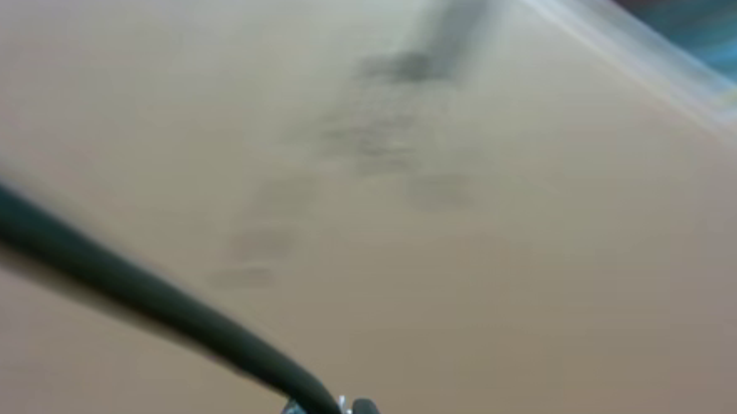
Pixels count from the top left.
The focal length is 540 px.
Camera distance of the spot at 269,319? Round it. 33 cm
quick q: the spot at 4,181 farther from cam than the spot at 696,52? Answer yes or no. no
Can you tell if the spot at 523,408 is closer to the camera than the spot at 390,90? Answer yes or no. no
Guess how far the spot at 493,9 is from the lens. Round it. 33 cm
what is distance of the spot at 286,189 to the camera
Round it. 32 cm
